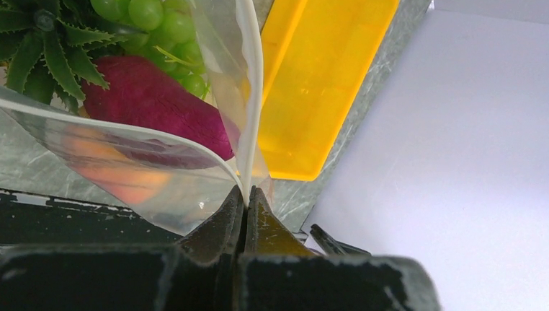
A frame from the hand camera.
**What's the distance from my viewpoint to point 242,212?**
10.8cm from the camera.

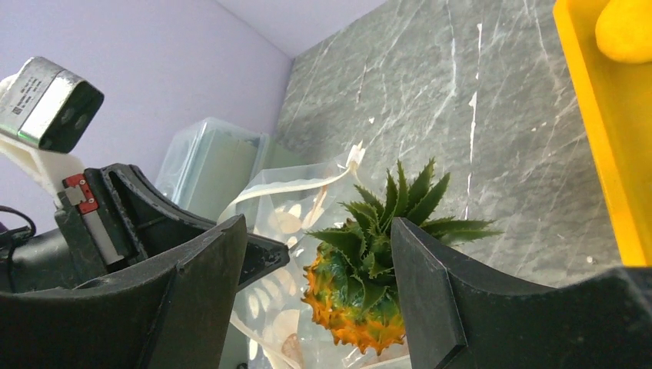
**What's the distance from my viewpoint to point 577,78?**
28.5cm from the camera.

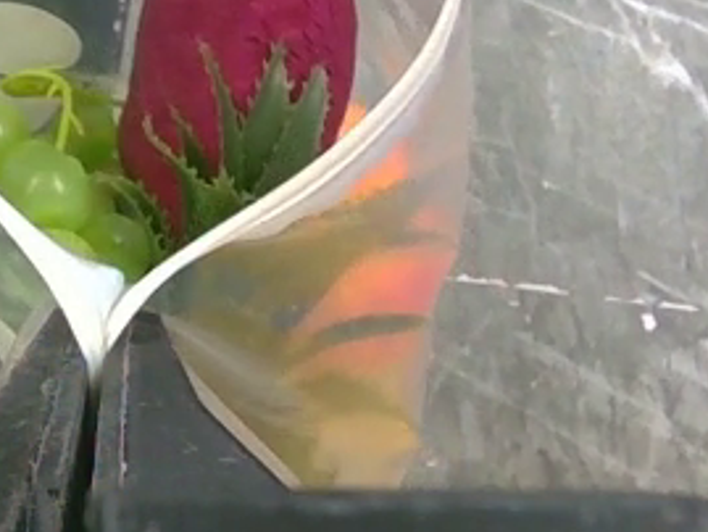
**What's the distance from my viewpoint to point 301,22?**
23.6cm from the camera.

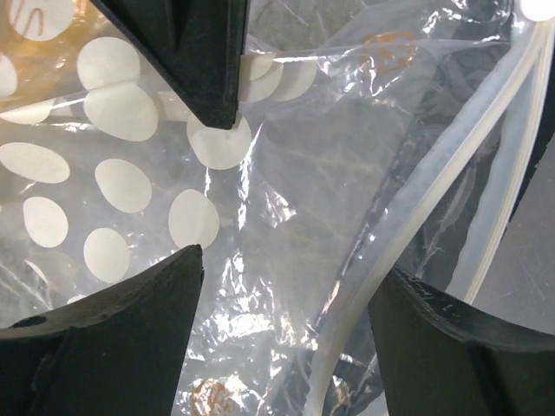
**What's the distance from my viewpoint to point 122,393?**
8.4cm from the camera.

